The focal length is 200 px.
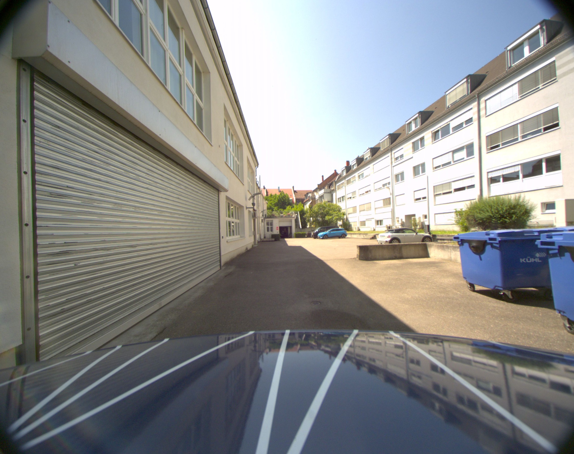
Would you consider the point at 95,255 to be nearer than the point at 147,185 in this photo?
Yes

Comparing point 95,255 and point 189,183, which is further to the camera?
point 189,183

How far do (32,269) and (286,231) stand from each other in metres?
46.9

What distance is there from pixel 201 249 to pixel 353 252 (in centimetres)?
1013

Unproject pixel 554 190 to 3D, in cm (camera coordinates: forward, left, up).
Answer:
(1327, -1755, 253)

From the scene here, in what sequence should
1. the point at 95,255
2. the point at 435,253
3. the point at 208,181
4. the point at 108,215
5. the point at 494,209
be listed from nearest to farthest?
the point at 95,255, the point at 108,215, the point at 208,181, the point at 435,253, the point at 494,209

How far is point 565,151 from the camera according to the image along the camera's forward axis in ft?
41.7

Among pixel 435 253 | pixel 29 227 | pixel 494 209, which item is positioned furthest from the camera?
pixel 494 209

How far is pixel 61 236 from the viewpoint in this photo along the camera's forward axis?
2278 millimetres

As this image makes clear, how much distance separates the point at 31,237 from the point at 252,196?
1626 cm

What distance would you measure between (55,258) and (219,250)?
19.3ft

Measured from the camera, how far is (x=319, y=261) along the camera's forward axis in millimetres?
9825

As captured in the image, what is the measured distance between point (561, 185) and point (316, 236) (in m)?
23.6

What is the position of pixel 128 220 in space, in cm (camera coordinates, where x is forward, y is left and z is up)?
(334, 265, 15)

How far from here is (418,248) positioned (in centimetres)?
887

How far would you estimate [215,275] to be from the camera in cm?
756

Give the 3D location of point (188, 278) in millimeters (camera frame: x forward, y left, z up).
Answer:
(5381, 2652, -1320)

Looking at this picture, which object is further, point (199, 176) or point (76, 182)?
point (199, 176)

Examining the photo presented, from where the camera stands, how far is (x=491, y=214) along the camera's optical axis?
12.5 m

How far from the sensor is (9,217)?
1.86 m

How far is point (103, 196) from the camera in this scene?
2879 millimetres

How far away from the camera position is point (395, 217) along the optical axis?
28742 millimetres

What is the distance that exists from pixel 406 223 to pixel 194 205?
1103 inches
